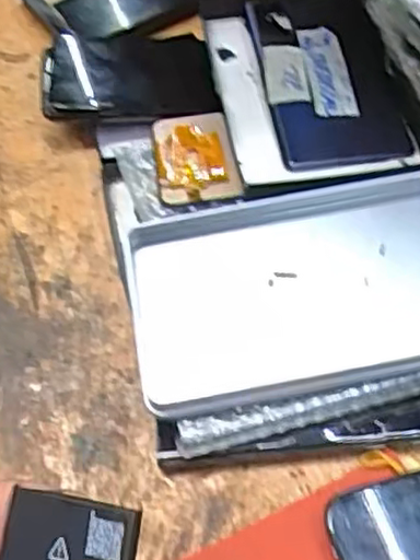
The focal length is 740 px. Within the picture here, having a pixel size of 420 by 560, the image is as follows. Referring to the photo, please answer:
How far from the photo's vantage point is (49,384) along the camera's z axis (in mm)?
372

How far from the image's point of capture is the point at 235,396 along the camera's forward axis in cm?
32.6

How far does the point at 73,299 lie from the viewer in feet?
1.315

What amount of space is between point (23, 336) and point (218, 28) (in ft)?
0.795

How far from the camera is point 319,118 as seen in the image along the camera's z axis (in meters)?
0.419

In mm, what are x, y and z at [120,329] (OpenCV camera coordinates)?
(-47, 26, 388)

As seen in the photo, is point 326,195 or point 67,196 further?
point 67,196

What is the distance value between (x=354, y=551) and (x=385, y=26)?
288 mm

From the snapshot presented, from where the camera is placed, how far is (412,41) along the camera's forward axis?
407 millimetres

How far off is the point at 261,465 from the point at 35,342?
0.133 meters

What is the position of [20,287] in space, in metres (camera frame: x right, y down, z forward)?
(-0.104, 0.004, 0.407)

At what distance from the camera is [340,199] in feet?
1.259

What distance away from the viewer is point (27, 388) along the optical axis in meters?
0.372

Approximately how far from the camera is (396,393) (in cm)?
33.7

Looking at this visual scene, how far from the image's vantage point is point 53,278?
0.409m

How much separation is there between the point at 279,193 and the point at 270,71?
111mm

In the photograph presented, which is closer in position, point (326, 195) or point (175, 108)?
point (326, 195)

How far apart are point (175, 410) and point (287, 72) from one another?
22.2cm

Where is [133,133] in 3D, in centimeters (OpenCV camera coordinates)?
(-4.7, -9.0, 45.4)

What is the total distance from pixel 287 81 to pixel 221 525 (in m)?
0.253
